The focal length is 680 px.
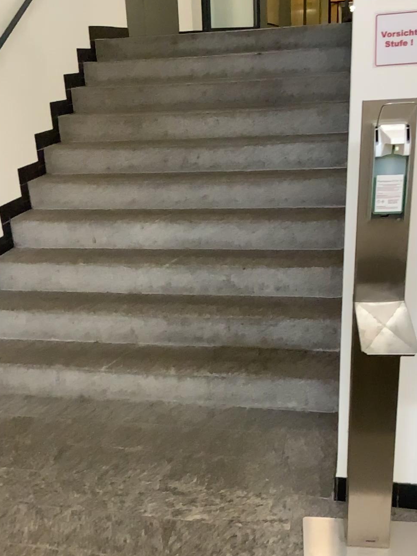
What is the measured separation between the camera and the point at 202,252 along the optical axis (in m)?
3.68

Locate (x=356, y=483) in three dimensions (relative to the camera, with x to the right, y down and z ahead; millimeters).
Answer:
(487, 679, 2243)

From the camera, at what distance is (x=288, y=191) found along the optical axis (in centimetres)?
393

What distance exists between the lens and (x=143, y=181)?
4213 mm

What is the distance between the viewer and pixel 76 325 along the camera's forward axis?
3381mm

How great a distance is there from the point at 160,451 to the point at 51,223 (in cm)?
179

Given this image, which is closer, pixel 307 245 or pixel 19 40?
pixel 307 245

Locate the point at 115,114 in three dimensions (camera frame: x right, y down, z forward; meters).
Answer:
(-0.66, -1.15, 4.88)

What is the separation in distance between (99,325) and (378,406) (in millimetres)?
1687

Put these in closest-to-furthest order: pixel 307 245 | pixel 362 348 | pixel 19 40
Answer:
pixel 362 348
pixel 307 245
pixel 19 40

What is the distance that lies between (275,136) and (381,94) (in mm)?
2418

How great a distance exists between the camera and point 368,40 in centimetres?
190

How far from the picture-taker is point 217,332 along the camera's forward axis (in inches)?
128

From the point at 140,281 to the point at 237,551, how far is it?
5.65ft

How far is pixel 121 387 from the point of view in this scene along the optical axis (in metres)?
3.12

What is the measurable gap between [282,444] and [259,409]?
0.27m

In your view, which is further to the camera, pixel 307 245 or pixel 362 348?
pixel 307 245

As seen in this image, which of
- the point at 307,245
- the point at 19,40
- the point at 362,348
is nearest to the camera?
the point at 362,348

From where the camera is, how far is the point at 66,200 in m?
4.15

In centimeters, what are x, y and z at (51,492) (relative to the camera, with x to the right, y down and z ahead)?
(-58, 79, 246)

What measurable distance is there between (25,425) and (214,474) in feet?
3.04

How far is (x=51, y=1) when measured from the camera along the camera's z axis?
4667 mm
